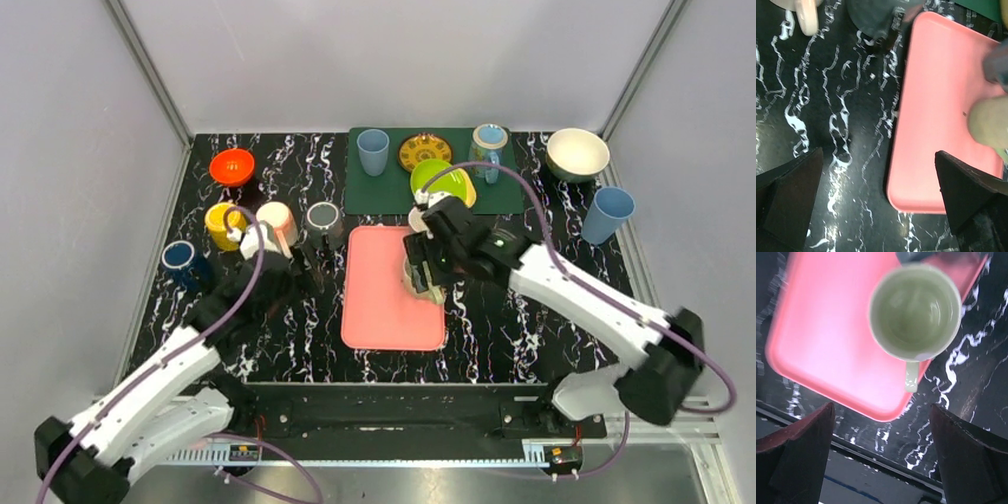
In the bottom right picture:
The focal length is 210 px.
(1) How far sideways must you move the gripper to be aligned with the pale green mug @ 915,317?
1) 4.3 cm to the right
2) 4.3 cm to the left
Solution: 1
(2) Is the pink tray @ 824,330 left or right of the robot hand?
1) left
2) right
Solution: 1
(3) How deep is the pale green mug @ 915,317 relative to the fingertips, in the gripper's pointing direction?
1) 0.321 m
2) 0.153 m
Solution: 2
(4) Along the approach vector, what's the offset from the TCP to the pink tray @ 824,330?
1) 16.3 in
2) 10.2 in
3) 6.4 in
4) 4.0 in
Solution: 3
